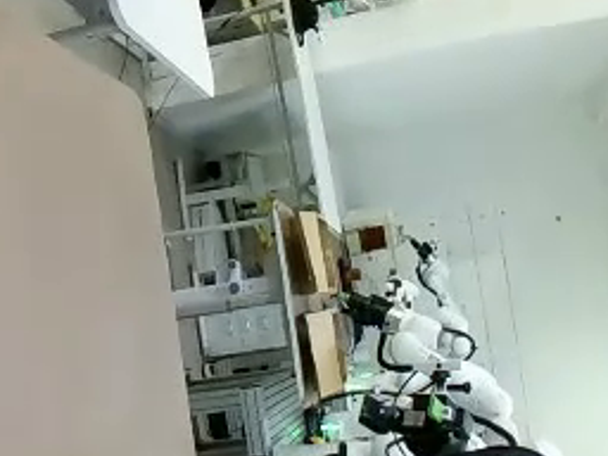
| true distance the spot at column 343, row 103 to the spot at column 108, row 252 | 410 cm |
| the spot at column 416, row 124 z distance from camera | 513 cm |
| distance camera to the spot at column 1, row 134 | 76 cm |
| lens-to-spot at column 58, row 96 distance | 90 cm |
| Euclidean distance the spot at column 416, row 124 to the spot at column 58, row 96 | 436 cm |
| distance the spot at column 1, row 134 to the spot at column 554, row 400 | 470 cm |
| lens-to-spot at column 108, row 252 distance | 97 cm |
